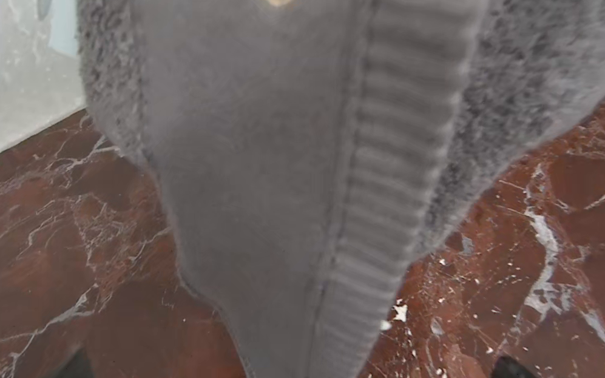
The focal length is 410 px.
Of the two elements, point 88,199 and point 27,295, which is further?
point 88,199

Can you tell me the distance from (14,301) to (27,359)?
0.049m

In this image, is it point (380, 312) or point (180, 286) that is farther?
point (180, 286)

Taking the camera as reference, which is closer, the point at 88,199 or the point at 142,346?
the point at 142,346

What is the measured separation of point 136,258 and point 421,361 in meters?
0.214

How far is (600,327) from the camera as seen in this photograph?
276mm

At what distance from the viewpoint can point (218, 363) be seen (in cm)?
26.6

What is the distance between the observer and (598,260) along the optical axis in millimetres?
307

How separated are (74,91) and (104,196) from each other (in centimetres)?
19.3

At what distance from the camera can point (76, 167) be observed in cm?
39.0

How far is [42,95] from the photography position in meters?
0.453

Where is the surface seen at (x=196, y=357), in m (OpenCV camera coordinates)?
(-0.068, 0.099, 0.269)

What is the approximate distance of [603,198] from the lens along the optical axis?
1.132 feet

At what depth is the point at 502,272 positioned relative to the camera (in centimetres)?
30.2

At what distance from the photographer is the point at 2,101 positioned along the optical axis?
0.425m

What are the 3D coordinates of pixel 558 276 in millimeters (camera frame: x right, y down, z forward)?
(178, 56, 299)

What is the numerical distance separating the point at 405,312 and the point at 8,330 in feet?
0.890

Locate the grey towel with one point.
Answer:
(275,102)
